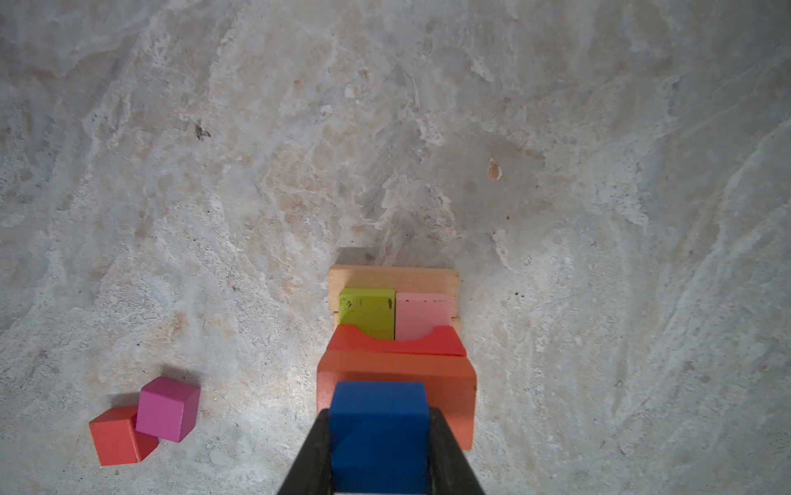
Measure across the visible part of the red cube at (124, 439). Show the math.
Actual size ~ 3.7 cm
Edge pixels: (115, 408), (132, 463)
Size in pixels = sqrt((132 - 115)**2 + (463 - 408)**2) = 58 px
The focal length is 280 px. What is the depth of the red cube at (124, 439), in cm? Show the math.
Depth = focal length * actual size / size in pixels = 280 * 3.7 / 58 = 17.9 cm
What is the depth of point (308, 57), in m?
0.158
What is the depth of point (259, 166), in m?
0.168
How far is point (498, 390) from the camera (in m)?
0.181
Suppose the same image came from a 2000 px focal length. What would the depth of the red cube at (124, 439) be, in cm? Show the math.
Depth = focal length * actual size / size in pixels = 2000 * 3.7 / 58 = 127.6 cm
